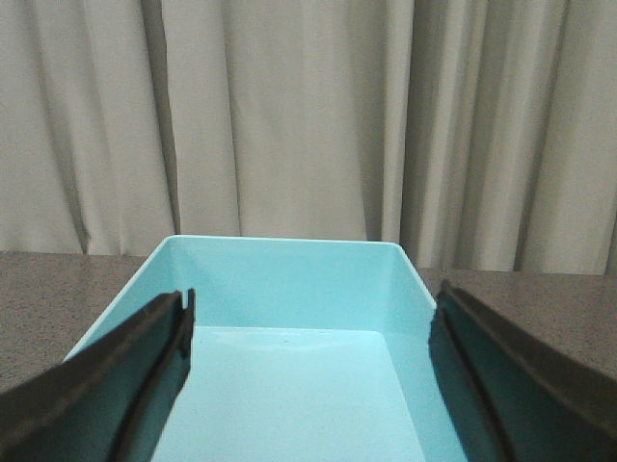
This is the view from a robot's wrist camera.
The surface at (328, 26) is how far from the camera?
Looks like 60.6 centimetres.

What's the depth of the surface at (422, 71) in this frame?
I'd say 65.8 centimetres.

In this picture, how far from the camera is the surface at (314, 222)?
It's 69.1 centimetres away.

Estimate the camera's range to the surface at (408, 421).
About 38.5 centimetres from the camera.

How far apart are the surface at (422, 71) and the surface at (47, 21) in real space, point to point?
Somewhere around 49.4 centimetres.

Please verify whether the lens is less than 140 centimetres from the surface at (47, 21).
yes

